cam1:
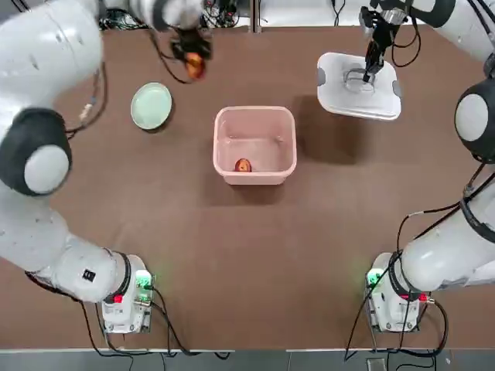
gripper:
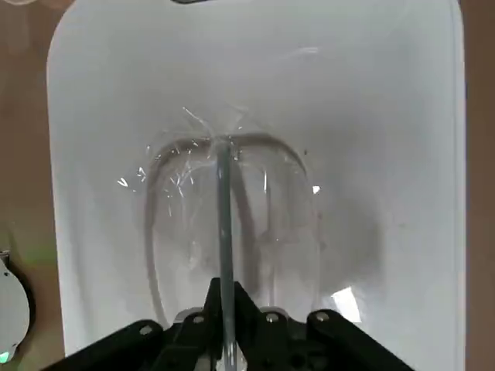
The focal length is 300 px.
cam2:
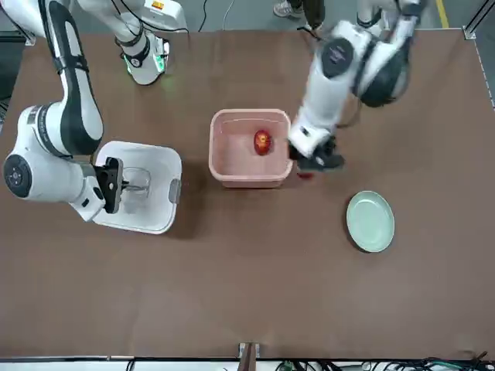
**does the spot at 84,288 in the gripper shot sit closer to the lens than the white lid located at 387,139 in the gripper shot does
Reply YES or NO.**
NO

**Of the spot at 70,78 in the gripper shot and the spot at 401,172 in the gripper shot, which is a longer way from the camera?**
The spot at 70,78 in the gripper shot.

